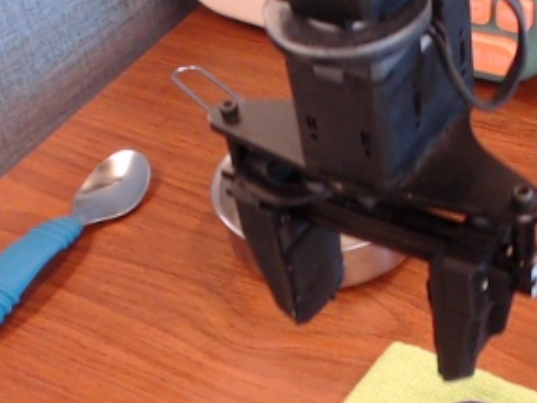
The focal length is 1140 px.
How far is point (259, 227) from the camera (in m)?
0.326
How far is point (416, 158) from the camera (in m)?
0.298
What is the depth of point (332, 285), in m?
0.361
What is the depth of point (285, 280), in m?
0.338
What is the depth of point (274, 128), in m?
0.314
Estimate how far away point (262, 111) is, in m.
0.320
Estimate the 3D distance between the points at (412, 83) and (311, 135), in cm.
3.0
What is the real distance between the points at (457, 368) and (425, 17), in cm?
10.0
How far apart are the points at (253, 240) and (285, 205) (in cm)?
1.6
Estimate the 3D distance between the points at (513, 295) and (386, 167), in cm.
6.0
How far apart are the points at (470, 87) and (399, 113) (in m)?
0.037
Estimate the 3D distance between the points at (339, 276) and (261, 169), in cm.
5.3
